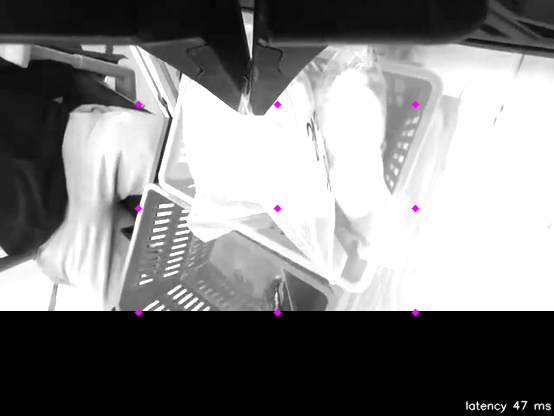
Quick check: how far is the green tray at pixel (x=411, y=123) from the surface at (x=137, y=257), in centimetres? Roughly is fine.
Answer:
21
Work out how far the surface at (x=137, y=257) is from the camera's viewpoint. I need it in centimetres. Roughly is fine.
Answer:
22
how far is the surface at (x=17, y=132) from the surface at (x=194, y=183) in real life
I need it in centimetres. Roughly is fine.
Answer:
63
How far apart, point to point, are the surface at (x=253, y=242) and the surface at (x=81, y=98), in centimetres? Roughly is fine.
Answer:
82
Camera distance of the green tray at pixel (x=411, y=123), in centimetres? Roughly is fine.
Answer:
13
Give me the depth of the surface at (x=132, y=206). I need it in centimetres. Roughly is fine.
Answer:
76
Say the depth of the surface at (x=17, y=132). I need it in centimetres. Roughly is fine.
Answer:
59
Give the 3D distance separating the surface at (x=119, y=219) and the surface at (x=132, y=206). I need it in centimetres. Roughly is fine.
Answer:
5
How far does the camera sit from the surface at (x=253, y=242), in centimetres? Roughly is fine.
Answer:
17
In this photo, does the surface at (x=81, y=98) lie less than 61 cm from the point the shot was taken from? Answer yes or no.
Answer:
No
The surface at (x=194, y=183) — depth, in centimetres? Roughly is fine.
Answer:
20
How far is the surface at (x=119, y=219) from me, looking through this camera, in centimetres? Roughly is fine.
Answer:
72
